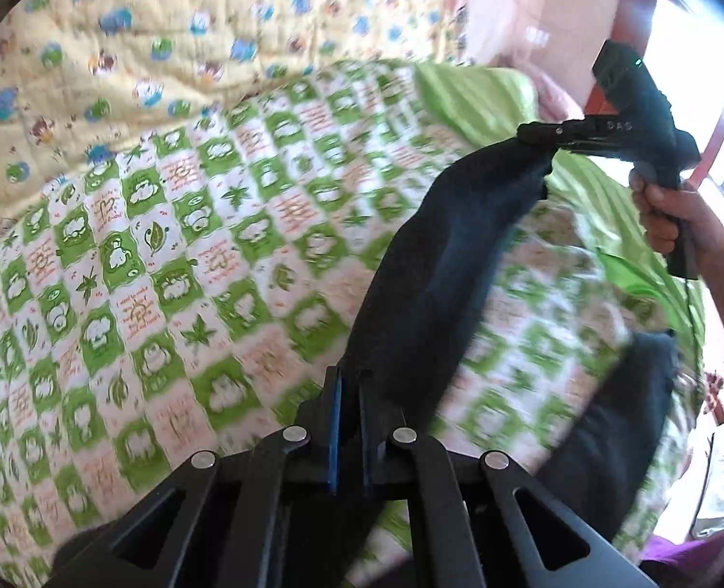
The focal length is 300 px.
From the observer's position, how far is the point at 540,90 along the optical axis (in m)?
1.001

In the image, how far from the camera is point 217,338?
0.200 m

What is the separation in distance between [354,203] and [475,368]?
181mm

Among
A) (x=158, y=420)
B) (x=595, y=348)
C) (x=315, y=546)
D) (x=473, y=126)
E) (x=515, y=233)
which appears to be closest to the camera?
(x=315, y=546)

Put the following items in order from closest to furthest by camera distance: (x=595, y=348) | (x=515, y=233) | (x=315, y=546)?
(x=315, y=546)
(x=595, y=348)
(x=515, y=233)

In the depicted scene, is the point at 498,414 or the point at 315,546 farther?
the point at 498,414

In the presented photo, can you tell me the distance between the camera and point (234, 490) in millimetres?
58

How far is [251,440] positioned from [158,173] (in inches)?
9.71

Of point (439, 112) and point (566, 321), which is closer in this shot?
point (566, 321)

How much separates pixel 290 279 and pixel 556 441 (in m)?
0.250

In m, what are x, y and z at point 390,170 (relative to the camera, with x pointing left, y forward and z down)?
(-0.032, 0.303, -0.134)

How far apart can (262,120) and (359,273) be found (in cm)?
20.9

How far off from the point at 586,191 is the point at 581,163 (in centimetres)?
8.4

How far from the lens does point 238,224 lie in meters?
0.245

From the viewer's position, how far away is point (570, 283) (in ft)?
0.799

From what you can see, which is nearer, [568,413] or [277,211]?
[568,413]

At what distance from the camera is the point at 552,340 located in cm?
21.5

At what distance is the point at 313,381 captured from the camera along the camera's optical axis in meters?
0.192

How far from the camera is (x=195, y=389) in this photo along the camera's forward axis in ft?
0.578

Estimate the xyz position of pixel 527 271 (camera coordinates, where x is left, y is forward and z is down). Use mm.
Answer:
(-157, 250, -22)

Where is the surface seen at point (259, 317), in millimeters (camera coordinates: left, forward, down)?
(78, 215, 18)

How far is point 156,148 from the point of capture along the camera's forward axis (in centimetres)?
21.7

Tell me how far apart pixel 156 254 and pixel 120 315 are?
61mm
